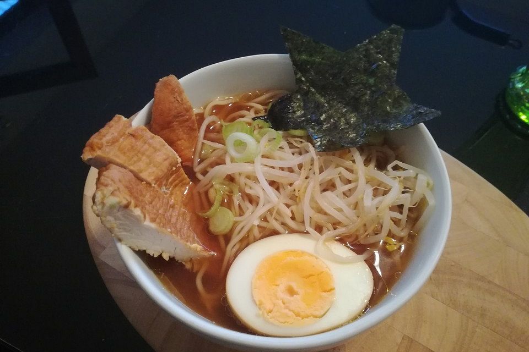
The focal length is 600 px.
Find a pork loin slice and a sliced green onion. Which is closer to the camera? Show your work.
Pork loin slice: pixel (145, 215), depth ≈ 22.1 cm
Sliced green onion: pixel (242, 147), depth ≈ 27.4 cm
Depths: 22.1 < 27.4
Closer to the camera: pork loin slice
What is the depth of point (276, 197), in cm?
26.7
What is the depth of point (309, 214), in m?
0.261
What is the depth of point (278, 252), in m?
0.252
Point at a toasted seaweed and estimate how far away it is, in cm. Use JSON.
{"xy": [346, 91], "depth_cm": 27.7}
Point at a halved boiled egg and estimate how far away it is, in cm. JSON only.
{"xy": [295, 287], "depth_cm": 24.2}
